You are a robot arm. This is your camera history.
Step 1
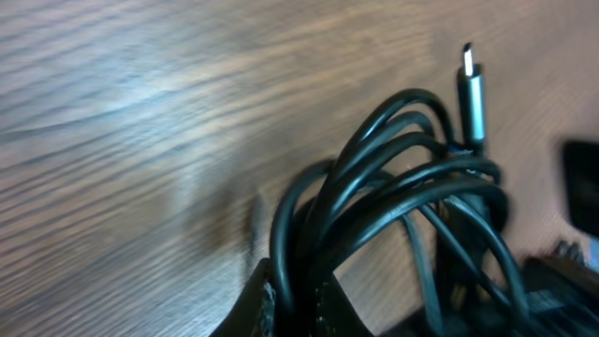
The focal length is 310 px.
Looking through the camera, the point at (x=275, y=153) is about 20.7 centimeters away.
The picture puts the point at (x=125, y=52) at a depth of 16.3 centimeters.
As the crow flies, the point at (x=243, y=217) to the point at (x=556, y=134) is 44.6 centimeters.
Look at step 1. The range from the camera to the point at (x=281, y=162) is 20.9 centimeters.
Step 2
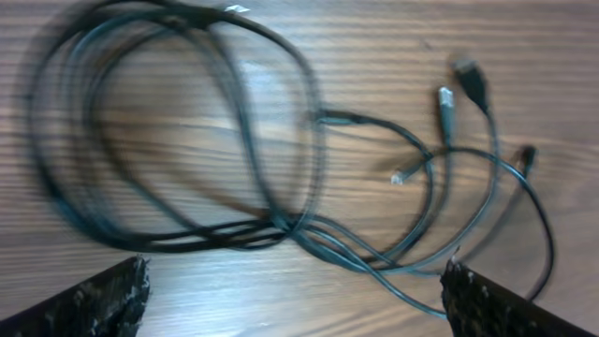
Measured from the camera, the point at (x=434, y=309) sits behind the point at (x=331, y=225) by 6.0 centimeters.
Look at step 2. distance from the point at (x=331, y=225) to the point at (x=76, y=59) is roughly 19.6 centimeters
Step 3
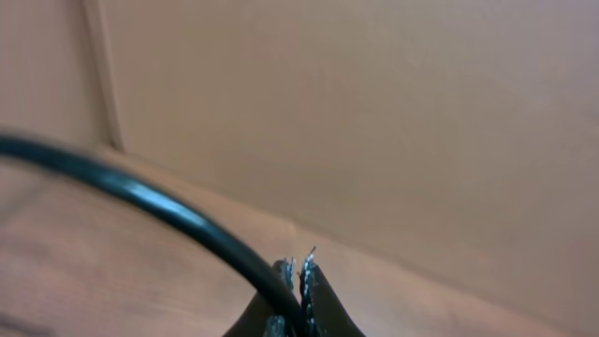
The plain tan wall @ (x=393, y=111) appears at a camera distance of 46.9 centimeters.
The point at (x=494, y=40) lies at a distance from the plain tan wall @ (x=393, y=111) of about 15.4 centimeters.
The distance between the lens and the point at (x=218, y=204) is 67.8 centimeters.
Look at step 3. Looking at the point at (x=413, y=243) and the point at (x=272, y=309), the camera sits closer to the point at (x=272, y=309).
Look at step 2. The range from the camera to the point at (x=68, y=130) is 17.2 centimeters.
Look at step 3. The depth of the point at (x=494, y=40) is 37.3 centimeters.
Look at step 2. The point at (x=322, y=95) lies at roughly 21.2 centimeters from the camera.
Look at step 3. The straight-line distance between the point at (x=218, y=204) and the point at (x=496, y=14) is 58.7 centimeters.
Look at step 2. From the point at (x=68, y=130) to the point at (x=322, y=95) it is 15.6 centimeters.
